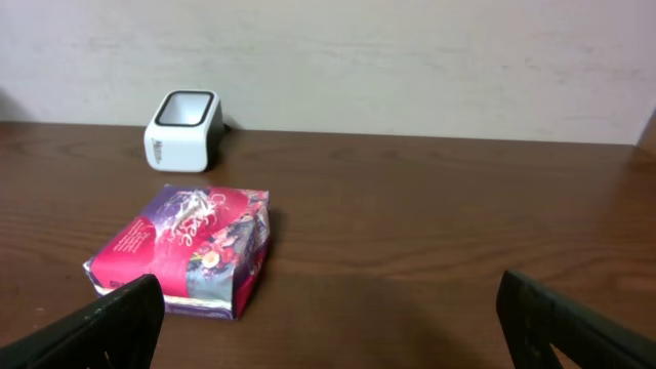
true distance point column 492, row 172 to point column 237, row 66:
436 mm
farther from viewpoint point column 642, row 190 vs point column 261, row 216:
Point column 642, row 190
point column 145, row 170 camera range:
476 mm
